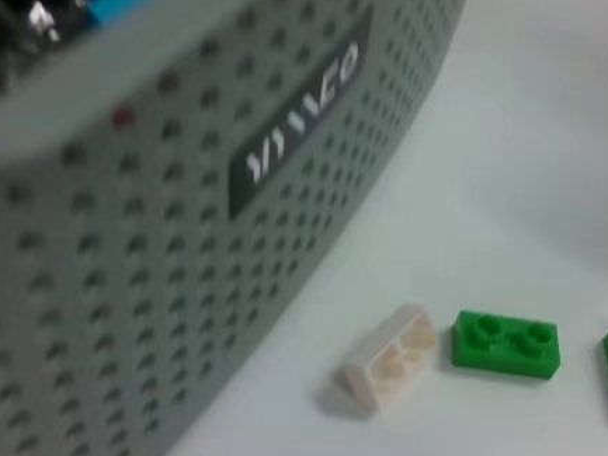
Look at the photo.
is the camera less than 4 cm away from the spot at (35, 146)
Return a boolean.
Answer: False
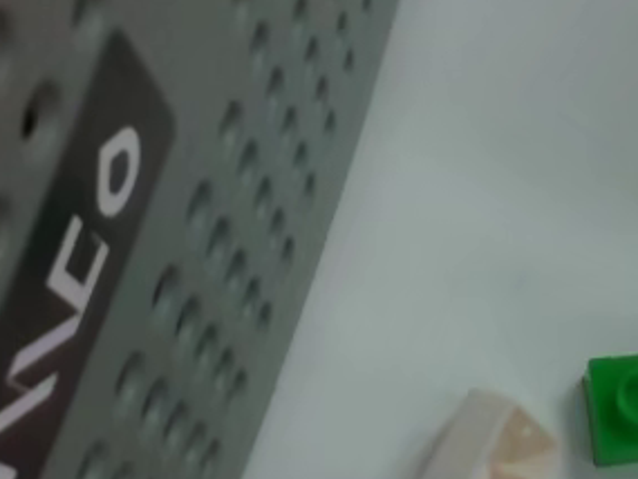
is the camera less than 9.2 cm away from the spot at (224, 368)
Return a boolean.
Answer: False
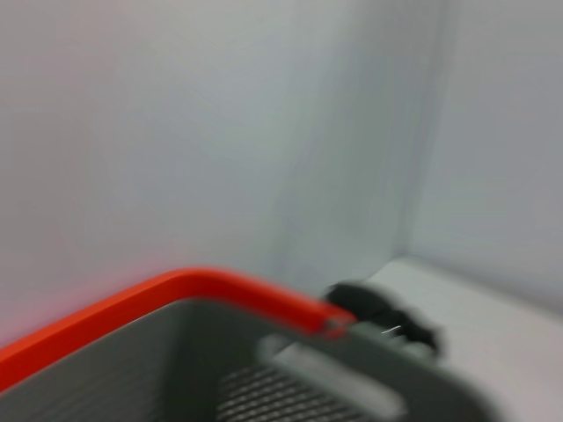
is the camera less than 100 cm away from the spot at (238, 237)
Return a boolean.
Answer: True
